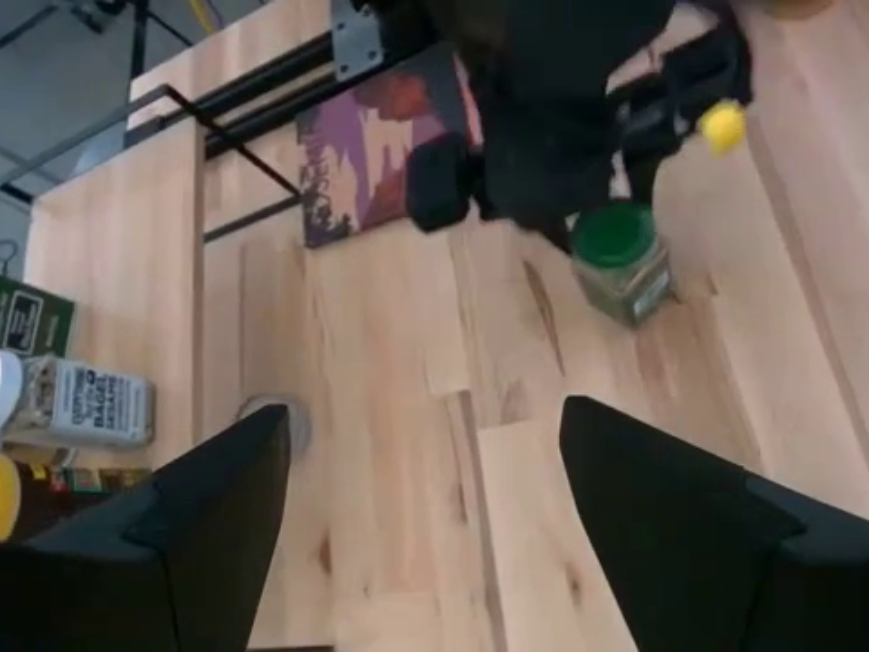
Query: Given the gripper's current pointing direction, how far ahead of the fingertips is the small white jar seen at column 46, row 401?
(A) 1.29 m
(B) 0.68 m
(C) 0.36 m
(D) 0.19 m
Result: D
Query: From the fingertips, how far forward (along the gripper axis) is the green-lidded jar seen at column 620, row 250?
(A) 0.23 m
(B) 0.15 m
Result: A
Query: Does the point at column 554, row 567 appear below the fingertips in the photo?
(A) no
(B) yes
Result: B
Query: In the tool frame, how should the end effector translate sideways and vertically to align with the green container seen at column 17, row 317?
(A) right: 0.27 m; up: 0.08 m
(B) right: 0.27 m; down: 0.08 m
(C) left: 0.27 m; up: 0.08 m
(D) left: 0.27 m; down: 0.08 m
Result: D
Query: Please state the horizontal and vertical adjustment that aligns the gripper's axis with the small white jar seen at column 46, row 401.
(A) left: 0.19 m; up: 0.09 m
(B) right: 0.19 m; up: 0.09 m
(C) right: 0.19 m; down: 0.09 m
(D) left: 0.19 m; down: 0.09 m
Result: D
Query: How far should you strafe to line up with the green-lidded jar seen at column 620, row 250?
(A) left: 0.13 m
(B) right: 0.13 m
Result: B
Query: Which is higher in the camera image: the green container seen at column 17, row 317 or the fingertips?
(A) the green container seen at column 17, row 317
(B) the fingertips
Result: A
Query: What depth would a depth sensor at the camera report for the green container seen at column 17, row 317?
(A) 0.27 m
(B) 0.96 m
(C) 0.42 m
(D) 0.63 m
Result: C
